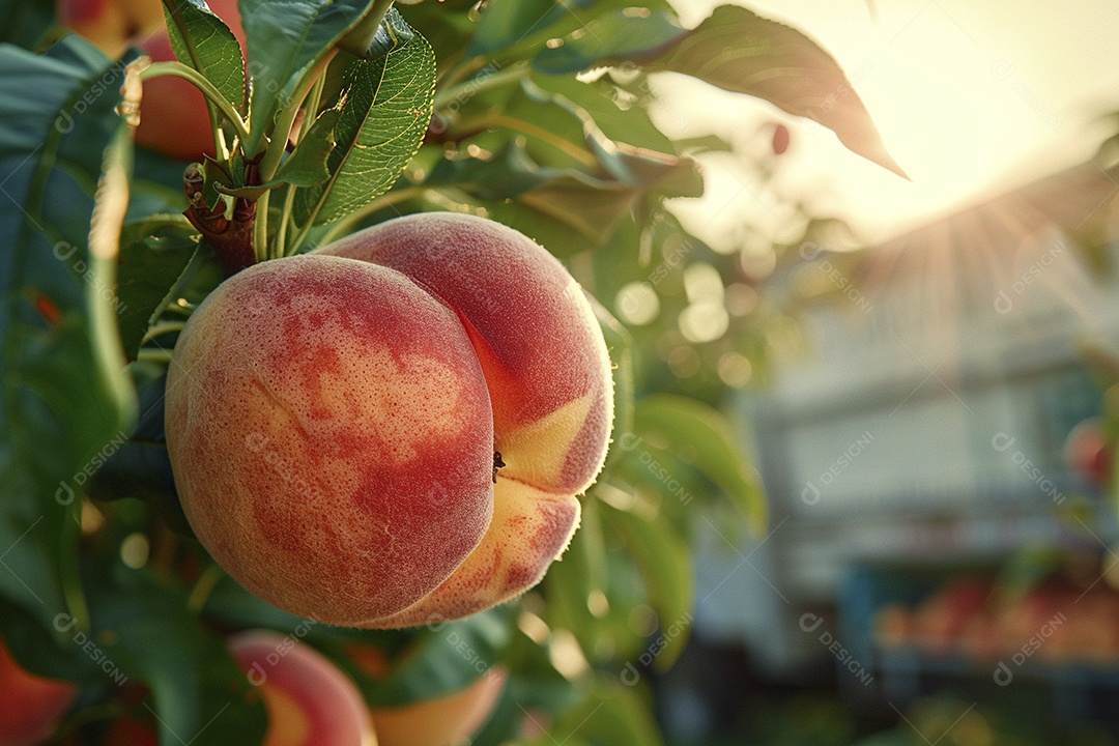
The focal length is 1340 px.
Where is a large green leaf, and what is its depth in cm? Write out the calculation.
Location: (374, 127)
Edge pixels: (324, 222), (421, 36)
Apparent size = sqrt((421 - 324)**2 + (222 - 36)**2) = 210 px
Actual size ~ 3.6 cm
Distance from the camera = focal length * actual size / apparent size = 1340 * 3.6 / 210 = 23.0 cm
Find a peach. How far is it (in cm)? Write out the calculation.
Location: (392, 422)
Edge pixels: (180, 495), (603, 345)
Apparent size = sqrt((603 - 180)**2 + (495 - 345)**2) = 449 px
Actual size ~ 7.3 cm
Distance from the camera = focal length * actual size / apparent size = 1340 * 7.3 / 449 = 21.8 cm
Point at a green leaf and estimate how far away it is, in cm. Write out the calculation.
Location: (739, 69)
Edge pixels: (541, 53), (907, 177)
Apparent size = sqrt((907 - 541)**2 + (177 - 53)**2) = 386 px
Actual size ~ 7.8 cm
Distance from the camera = focal length * actual size / apparent size = 1340 * 7.8 / 386 = 27.1 cm
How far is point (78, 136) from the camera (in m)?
0.201
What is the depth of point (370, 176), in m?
0.235
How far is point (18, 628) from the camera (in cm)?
27.5
